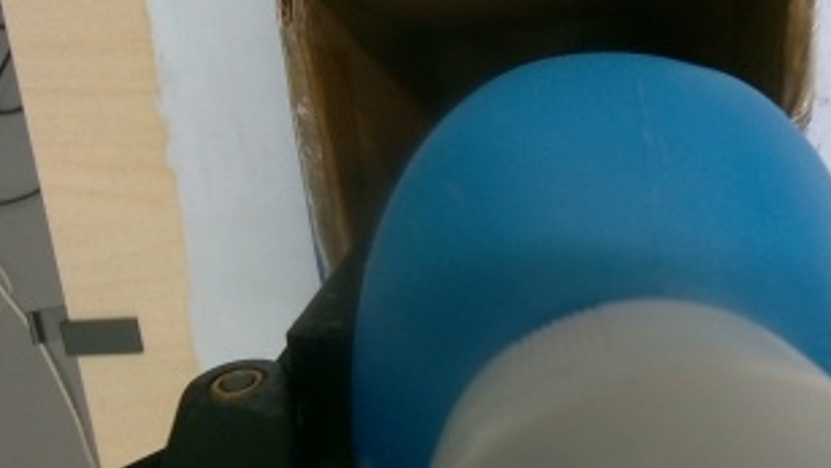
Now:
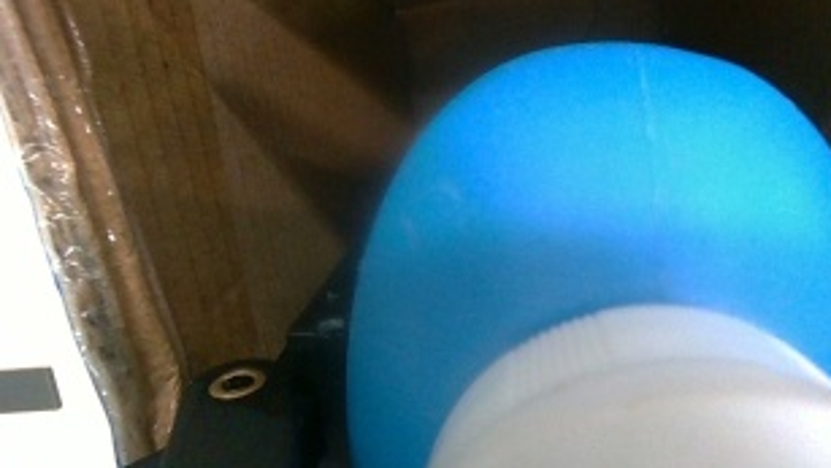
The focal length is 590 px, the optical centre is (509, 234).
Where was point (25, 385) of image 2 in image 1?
[114, 333]
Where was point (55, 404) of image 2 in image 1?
[138, 349]
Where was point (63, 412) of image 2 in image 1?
[144, 357]
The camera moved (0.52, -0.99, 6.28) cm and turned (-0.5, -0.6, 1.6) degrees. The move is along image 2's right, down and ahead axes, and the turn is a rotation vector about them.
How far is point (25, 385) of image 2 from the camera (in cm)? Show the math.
In image 1: (114, 333)
Lens distortion: small
Corrected for the turn = (114, 333) rotated by (0.5, 0.6, -1.6) degrees = (126, 338)
Parallax in x = 126 − 25 = 101 px
Pixels from centre = 126 − 509 = -383 px
Depth = (focal length × move right − pixels from centre × move ahead) ÷ parallax = (590 × 0.52 − (-383) × 6.28) ÷ 101 = (306.8 − (-2405.24)) ÷ 101 = 2712.04 ÷ 101 = 26.9 cm
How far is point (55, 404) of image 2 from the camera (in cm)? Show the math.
In image 1: (138, 349)
Lens distortion: small
Corrected for the turn = (138, 349) rotated by (0.5, 0.6, -1.6) degrees = (150, 353)
Parallax in x = 150 − 55 = 95 px
Pixels from centre = 150 − 509 = -359 px
Depth = (focal length × move right − pixels from centre × move ahead) ÷ parallax = (590 × 0.52 − (-359) × 6.28) ÷ 95 = (306.8 − (-2254.52)) ÷ 95 = 2561.32 ÷ 95 = 27.0 cm
